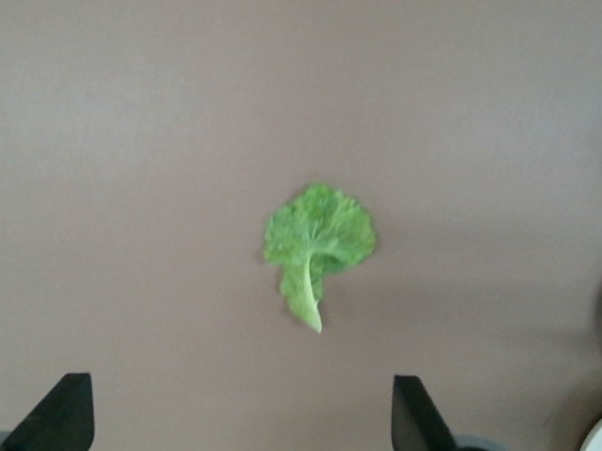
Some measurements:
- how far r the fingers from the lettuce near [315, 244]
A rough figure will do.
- About 0.44 m straight-line.
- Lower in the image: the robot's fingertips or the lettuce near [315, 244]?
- In the image, the robot's fingertips appear lower than the lettuce near [315, 244].
